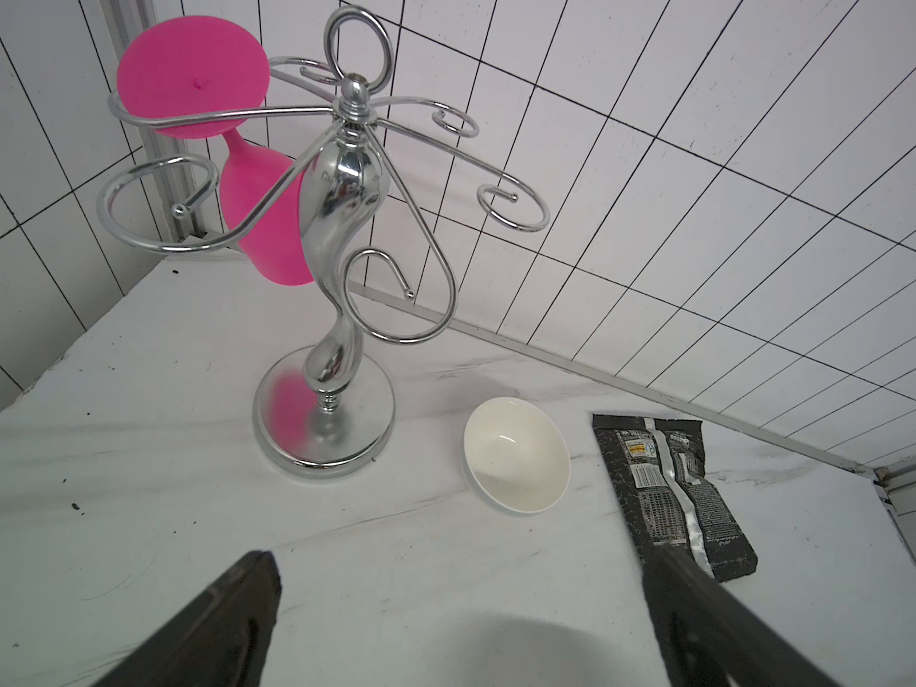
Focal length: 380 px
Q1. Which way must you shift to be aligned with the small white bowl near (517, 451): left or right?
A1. right

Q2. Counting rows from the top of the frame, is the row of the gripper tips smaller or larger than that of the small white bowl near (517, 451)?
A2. larger

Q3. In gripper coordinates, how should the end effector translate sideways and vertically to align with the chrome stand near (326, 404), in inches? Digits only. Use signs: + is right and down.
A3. [-5.1, 5.6]

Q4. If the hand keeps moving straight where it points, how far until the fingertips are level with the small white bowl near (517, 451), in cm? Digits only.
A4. 28.2

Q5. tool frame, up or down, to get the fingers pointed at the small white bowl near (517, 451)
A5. down

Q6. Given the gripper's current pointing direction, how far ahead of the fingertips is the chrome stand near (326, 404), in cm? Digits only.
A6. 26.8

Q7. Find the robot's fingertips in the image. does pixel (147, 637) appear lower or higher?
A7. lower

